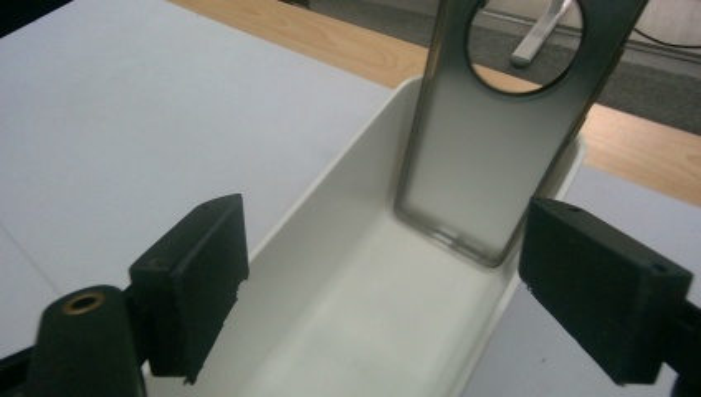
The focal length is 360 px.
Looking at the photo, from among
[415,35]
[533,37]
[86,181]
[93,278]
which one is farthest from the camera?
[415,35]

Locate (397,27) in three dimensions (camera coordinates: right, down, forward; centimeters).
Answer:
(20.4, -72.9, 152.9)

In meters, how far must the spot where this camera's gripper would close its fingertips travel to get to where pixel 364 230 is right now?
0.136

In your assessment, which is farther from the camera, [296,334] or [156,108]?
[156,108]

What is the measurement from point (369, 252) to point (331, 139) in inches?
4.56

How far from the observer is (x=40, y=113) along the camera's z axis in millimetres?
370

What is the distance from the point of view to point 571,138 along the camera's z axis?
0.169m

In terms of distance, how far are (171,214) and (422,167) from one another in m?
0.199

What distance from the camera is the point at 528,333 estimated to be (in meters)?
0.211

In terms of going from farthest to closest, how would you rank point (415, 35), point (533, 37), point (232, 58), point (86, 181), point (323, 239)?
point (415, 35) > point (533, 37) > point (232, 58) > point (86, 181) > point (323, 239)

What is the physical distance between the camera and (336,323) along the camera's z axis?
22.1 cm

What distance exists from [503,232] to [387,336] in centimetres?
9.4

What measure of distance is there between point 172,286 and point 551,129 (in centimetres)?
17.5

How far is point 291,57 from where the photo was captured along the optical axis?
386mm

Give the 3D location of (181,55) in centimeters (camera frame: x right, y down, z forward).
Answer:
(-19.2, -16.3, 40.7)

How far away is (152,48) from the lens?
41.9 centimetres

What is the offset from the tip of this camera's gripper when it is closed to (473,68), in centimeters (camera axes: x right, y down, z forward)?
(5.4, -7.3, 7.1)

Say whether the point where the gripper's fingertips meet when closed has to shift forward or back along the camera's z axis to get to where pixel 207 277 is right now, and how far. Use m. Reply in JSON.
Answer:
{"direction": "back", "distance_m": 0.037}

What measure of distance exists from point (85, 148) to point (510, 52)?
144.7 cm

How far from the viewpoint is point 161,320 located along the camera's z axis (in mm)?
66

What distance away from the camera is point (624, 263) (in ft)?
0.220

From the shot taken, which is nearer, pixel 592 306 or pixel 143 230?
pixel 592 306

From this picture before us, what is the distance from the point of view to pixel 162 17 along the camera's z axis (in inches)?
17.95

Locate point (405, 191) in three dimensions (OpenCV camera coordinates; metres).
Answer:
(0.039, -0.005, 0.248)

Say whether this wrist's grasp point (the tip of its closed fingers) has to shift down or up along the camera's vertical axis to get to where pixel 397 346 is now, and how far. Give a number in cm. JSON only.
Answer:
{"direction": "down", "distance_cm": 8.1}

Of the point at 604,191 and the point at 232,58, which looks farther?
the point at 232,58

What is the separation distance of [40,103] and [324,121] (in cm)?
31.2
